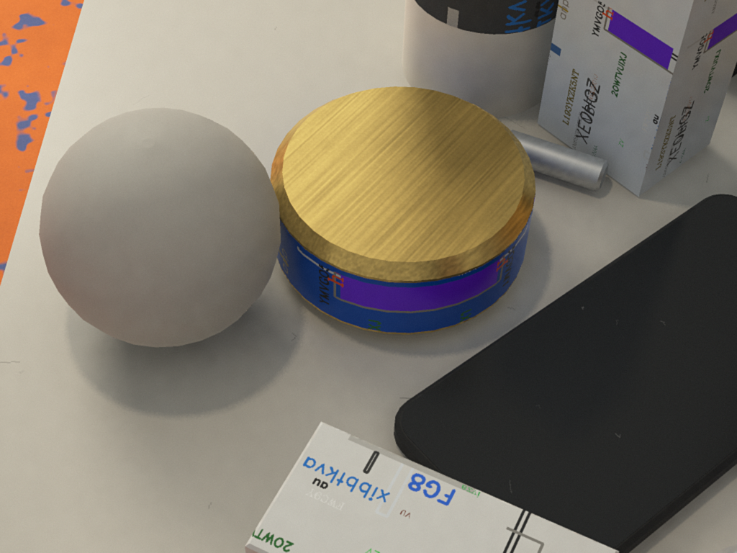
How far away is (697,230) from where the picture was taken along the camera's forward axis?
0.415m

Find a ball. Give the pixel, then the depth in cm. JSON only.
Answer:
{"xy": [160, 227], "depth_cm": 33.9}

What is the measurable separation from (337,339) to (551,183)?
0.336ft

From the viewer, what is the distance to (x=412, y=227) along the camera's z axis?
1.240 feet

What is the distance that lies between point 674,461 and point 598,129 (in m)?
0.128

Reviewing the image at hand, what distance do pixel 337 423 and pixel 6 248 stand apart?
131 millimetres

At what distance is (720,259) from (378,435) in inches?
5.12

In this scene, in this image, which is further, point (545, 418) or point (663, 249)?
point (663, 249)

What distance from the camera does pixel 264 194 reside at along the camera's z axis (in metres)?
0.361

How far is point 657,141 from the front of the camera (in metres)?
0.416

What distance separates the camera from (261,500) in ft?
1.173

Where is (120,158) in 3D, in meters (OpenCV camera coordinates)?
(-0.069, -0.033, 0.344)

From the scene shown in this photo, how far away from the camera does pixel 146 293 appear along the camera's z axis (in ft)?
1.129

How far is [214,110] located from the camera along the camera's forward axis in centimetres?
45.9

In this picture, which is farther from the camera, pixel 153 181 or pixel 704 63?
pixel 704 63

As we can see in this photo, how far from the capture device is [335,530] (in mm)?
292

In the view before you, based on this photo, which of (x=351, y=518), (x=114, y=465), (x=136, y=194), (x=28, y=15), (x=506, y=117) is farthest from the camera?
(x=28, y=15)

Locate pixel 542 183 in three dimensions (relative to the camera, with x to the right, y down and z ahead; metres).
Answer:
(0.062, -0.033, 0.439)
